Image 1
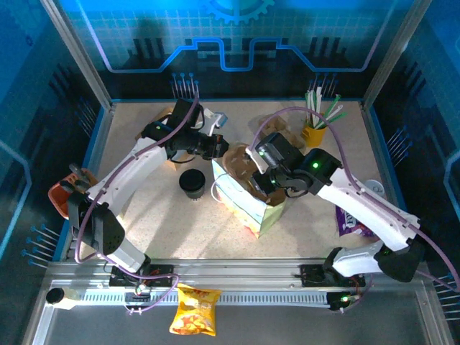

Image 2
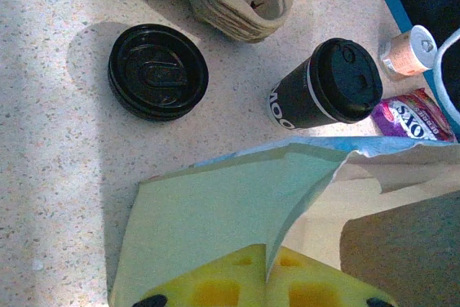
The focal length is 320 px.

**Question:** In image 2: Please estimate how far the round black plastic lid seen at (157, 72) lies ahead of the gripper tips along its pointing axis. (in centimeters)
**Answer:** 23.6 cm

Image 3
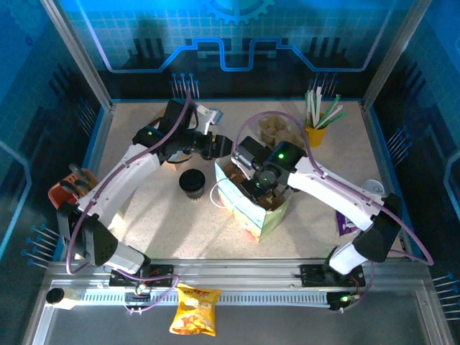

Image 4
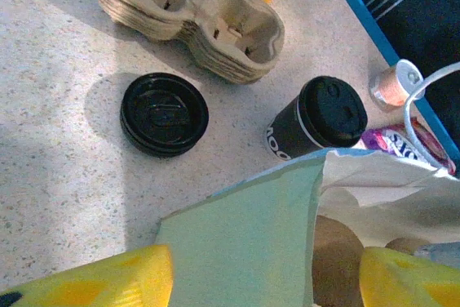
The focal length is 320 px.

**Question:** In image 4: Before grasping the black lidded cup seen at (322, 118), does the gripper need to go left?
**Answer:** no

